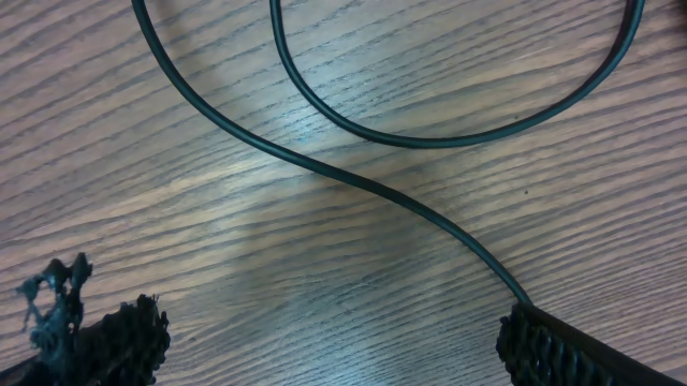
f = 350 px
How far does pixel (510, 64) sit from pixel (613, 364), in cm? Approximately 13.6 cm.
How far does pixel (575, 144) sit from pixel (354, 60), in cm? Approximately 11.1 cm.
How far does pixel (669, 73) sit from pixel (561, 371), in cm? Approximately 16.3 cm.
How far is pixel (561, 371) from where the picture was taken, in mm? Approximately 75 mm.
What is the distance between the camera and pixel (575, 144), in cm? Approximately 16.3 cm.
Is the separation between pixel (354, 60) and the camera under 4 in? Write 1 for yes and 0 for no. 0
